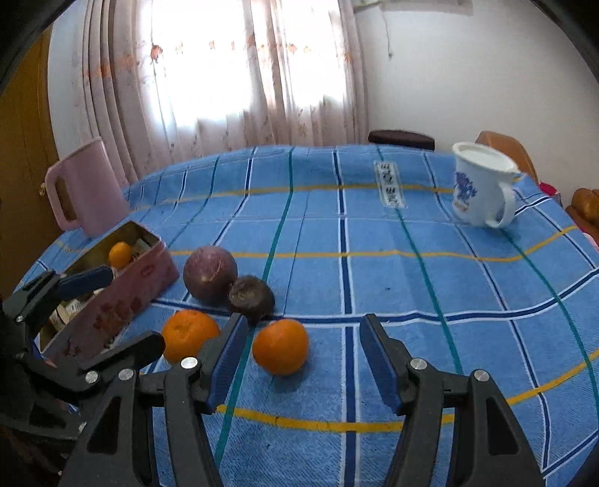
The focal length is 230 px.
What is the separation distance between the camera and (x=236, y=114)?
1.123m

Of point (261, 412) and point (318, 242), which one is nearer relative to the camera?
point (261, 412)

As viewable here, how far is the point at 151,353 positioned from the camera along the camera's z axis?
3.73 inches

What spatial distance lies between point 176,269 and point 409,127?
2.447 m

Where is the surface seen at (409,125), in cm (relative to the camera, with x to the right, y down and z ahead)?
(108.2, -134.2, 186.2)

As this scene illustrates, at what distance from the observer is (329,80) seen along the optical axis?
5.055 ft

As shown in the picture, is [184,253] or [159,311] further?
[184,253]

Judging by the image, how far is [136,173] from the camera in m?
0.845

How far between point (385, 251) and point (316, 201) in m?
0.140

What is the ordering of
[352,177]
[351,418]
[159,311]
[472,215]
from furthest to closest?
[352,177], [472,215], [159,311], [351,418]

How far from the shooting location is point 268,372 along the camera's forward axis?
0.141 metres

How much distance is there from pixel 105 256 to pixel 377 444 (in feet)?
1.270

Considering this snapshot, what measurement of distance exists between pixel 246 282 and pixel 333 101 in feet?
6.733

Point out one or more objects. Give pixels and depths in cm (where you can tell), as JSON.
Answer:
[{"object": "tablecloth", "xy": [411, 270], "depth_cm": 19.4}, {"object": "white mug", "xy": [479, 187], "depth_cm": 21.0}, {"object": "pale pink jug", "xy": [84, 191]}]

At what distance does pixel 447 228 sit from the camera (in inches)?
9.69

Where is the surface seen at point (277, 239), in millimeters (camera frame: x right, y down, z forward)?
(-28, -20, 260)

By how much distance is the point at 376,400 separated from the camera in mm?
114

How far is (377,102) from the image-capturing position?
1901 mm
